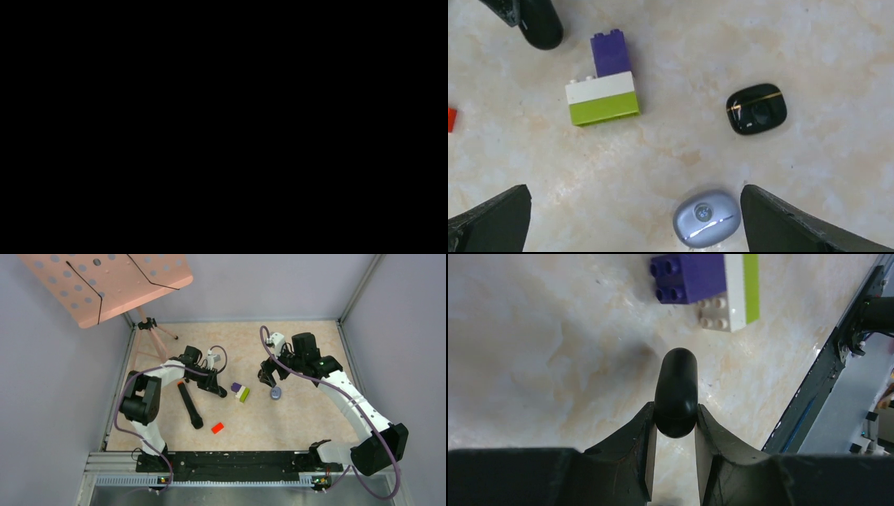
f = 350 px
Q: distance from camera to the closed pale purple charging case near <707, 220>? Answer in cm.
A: It's about 31.9 centimetres away.
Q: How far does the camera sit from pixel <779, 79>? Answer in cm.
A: That's 35.6 centimetres.
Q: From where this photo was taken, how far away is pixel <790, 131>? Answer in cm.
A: Around 35.2 centimetres.
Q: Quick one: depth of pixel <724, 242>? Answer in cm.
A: Maybe 34.3 centimetres.
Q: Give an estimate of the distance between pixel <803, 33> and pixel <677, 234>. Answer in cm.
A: Looks like 23.1 centimetres.
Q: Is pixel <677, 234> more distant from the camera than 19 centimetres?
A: yep
